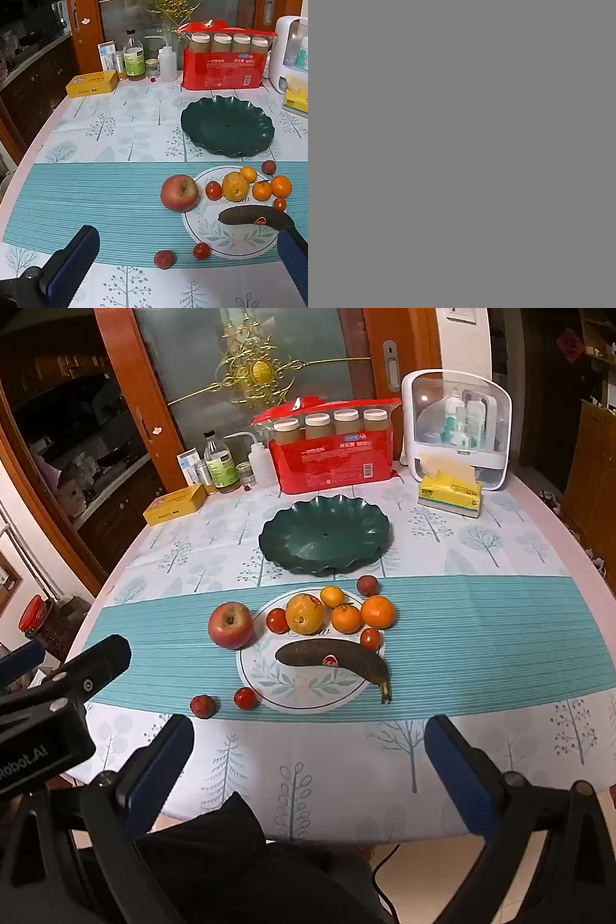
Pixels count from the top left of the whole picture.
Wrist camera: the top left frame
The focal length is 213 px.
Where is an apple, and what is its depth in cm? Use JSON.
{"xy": [179, 193], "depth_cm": 35.0}
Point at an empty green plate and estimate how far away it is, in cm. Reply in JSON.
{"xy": [263, 120], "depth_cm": 54.7}
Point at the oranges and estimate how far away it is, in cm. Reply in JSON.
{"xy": [267, 188], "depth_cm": 38.2}
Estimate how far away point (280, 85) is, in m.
0.667
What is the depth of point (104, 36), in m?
0.693
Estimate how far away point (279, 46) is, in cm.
58.4
